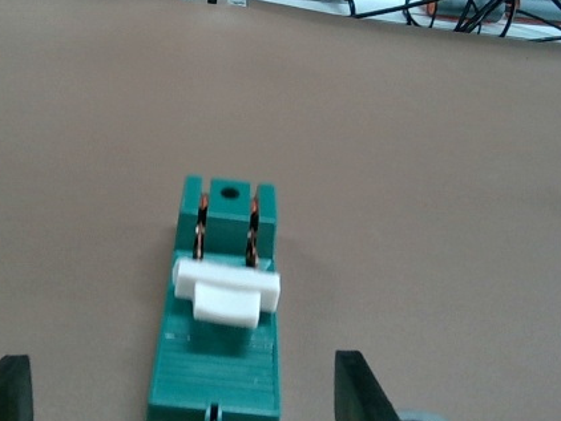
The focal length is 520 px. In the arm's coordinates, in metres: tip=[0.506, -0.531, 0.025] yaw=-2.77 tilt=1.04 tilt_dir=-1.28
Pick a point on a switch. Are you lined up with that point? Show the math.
Switch: at (217, 335)
Where the gripper would land if it went straight down: (185, 366)
Gap right in the picture ≈ 0.010 m
Gap up in the picture ≈ 0.013 m
Picture right, in the arm's axes = (cos(yaw), sin(yaw)) = (cos(-2.77), sin(-2.77)) = (-0.932, -0.363)
Picture up, in the arm's axes = (-sin(yaw), cos(yaw)) = (0.363, -0.932)
Move = gap right × picture right + gap up × picture up = 0.010 × (-0.932, -0.363) + 0.013 × (0.363, -0.932) = (-0.005, -0.016) m
Target = tip + move = (0.506, -0.531) + (-0.005, -0.016) = (0.501, -0.547) m
Distance to move = √((-0.005)² + (-0.016)²) = 0.017 m
Lined up (within 0.02 m)? 0.017 < 0.02, so yes
